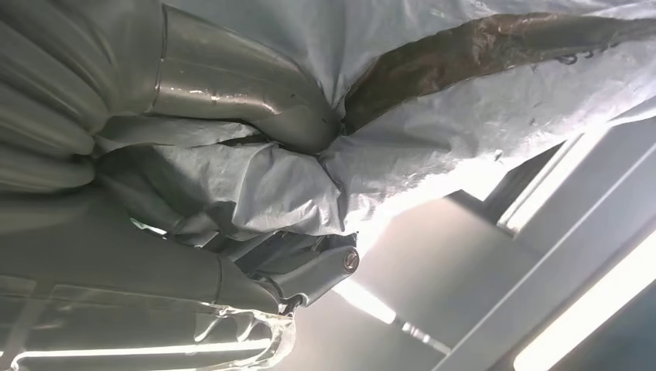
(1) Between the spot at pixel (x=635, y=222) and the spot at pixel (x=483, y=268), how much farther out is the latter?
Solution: 0.47m
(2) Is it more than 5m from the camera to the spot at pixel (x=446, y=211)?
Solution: No
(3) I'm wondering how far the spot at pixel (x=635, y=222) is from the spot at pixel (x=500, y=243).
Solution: 0.79m
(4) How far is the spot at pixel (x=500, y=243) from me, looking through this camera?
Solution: 2.48m
